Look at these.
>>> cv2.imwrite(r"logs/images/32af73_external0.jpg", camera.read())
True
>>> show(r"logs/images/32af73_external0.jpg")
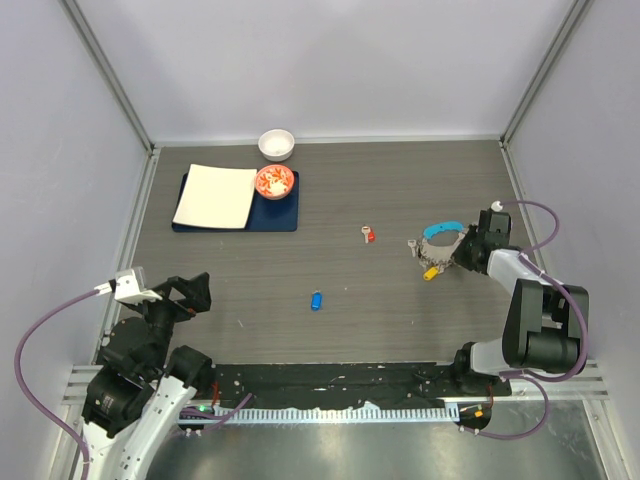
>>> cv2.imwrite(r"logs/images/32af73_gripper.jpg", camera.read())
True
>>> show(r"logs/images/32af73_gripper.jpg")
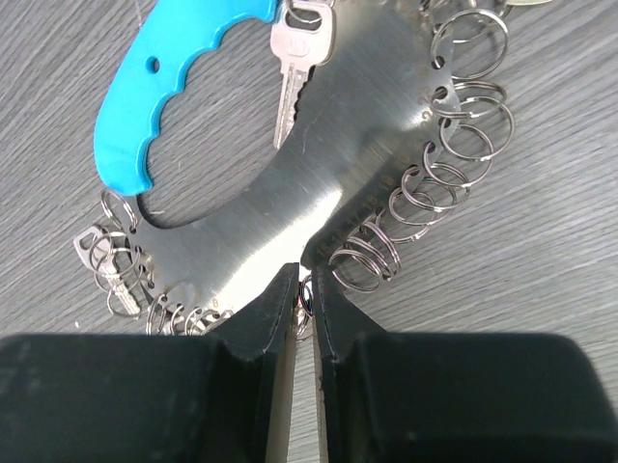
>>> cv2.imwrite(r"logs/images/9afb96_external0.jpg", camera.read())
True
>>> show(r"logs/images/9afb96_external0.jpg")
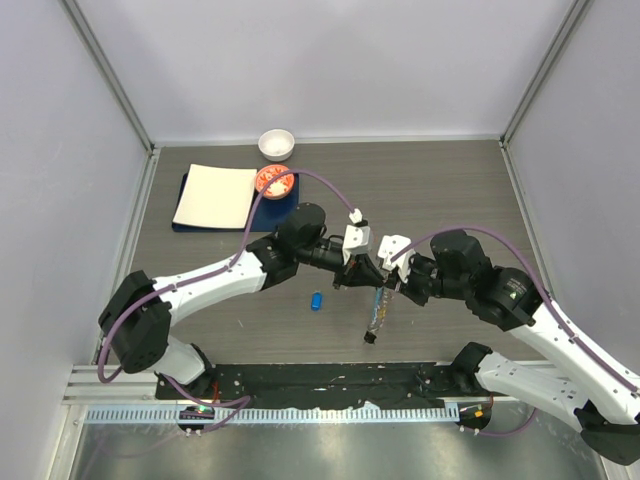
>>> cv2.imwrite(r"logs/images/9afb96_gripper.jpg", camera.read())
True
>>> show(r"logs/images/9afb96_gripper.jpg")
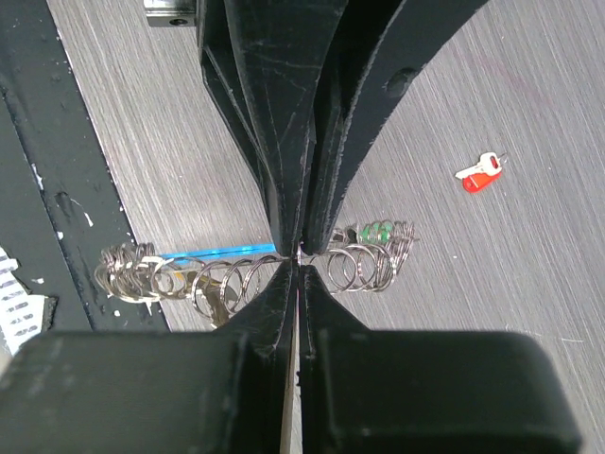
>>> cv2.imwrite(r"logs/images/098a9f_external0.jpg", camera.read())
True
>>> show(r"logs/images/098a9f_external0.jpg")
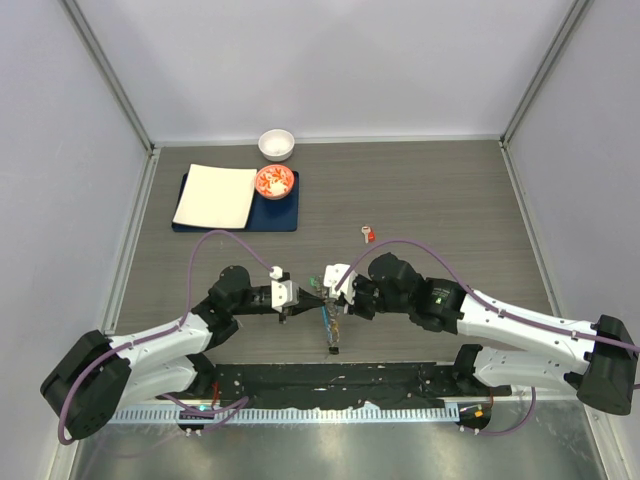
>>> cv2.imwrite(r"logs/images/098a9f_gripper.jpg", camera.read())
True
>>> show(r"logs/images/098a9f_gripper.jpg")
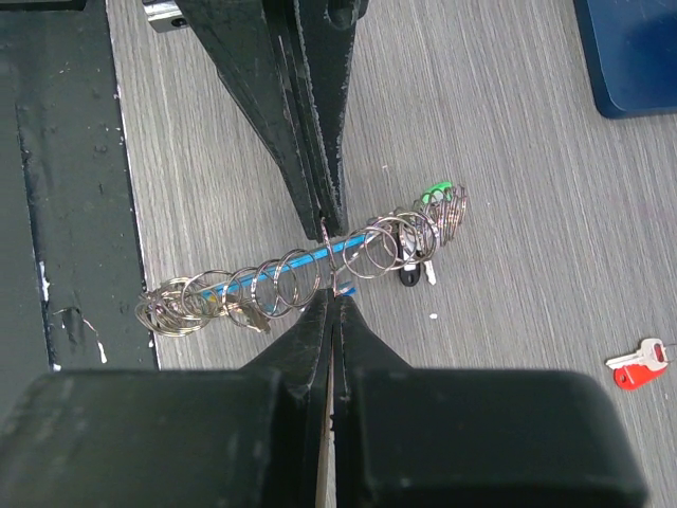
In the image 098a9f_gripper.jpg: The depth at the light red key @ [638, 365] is 31.7cm.
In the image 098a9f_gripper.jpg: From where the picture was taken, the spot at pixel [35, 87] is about 26.6cm away.
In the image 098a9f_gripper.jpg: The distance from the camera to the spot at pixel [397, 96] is 30.8cm.
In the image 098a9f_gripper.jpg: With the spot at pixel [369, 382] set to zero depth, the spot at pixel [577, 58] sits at 30.1cm.
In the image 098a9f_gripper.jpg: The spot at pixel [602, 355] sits 31.7cm from the camera.
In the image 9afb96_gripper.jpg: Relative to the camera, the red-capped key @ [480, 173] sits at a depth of 38.8cm.
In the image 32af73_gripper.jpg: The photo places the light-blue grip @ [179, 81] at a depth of 15.1cm.
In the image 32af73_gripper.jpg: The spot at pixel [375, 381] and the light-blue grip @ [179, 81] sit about 14.8cm from each other.
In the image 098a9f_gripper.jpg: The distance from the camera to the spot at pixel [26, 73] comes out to 26.6cm.
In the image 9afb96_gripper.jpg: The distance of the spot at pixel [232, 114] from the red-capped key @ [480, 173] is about 32.9cm.
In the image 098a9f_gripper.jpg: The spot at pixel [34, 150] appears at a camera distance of 26.3cm.
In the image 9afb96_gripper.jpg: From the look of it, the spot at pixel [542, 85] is 40.8cm from the camera.
